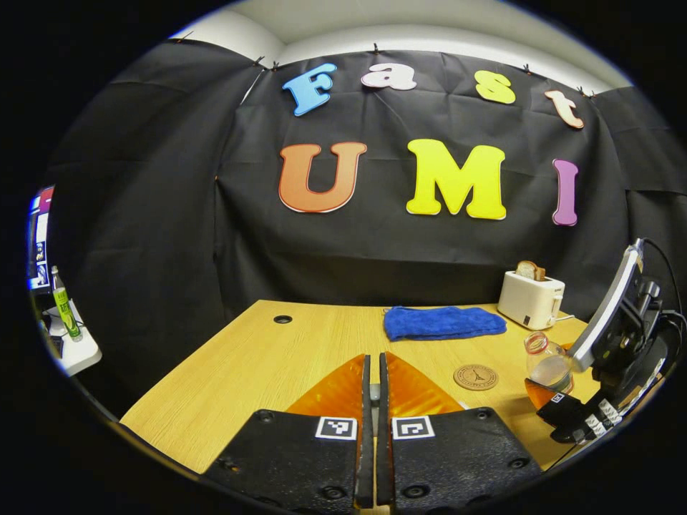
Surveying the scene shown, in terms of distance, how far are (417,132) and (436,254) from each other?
1.581 feet

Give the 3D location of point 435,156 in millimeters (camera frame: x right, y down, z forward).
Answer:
(288, -381, 637)

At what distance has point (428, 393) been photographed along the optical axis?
86mm

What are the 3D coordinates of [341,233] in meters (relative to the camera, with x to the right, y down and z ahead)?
(-0.006, -0.084, 0.704)

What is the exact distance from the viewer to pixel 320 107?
71.6 centimetres

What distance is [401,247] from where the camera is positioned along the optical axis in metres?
0.68

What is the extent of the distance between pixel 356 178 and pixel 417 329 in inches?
21.43

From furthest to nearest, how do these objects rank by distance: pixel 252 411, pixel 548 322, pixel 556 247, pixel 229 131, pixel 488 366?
pixel 229 131 → pixel 556 247 → pixel 548 322 → pixel 488 366 → pixel 252 411

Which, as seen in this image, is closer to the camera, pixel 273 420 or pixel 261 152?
pixel 273 420

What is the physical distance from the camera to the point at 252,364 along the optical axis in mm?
371

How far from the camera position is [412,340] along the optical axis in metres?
0.49

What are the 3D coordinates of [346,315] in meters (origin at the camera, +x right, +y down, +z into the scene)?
(0.004, 0.191, 0.642)

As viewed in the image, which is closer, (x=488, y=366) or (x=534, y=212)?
(x=488, y=366)

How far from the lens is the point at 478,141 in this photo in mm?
597

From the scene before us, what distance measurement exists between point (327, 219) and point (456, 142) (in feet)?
1.74

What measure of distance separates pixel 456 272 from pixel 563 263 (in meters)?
0.47

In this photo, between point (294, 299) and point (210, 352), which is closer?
point (210, 352)

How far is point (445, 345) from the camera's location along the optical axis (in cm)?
45.8

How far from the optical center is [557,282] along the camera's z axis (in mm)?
427

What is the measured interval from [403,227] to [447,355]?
437 mm

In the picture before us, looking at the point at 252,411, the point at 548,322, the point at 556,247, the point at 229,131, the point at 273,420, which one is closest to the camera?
the point at 273,420

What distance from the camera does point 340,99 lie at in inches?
27.57

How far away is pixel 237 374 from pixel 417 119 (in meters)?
0.95
